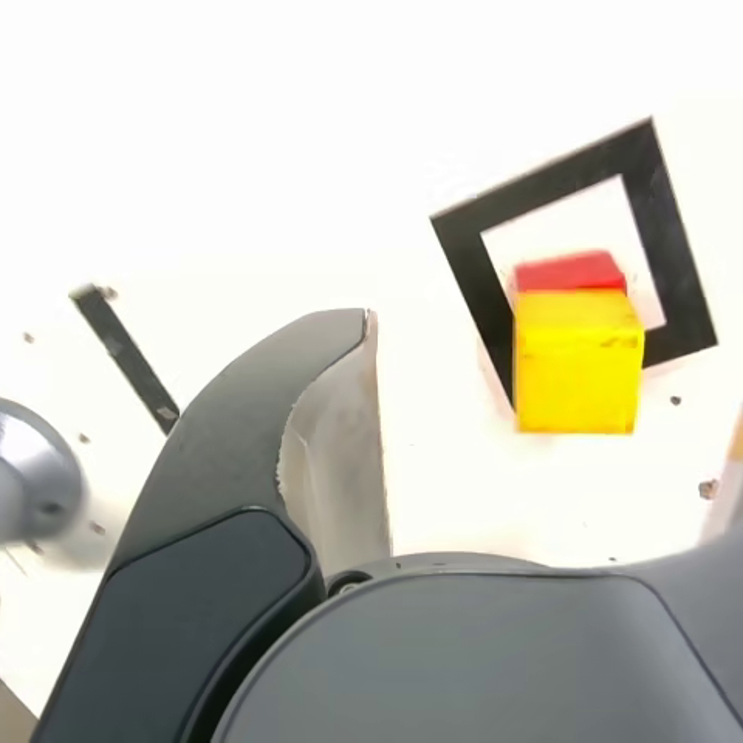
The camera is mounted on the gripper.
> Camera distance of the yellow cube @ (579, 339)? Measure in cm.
Around 19.8 cm.
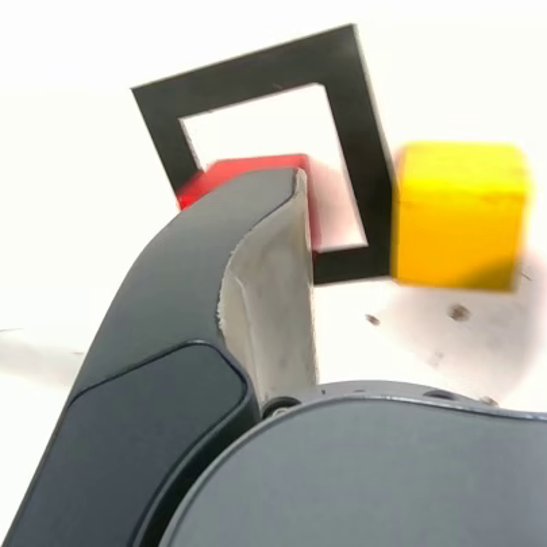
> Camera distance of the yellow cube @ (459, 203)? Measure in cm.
Around 16.4 cm.
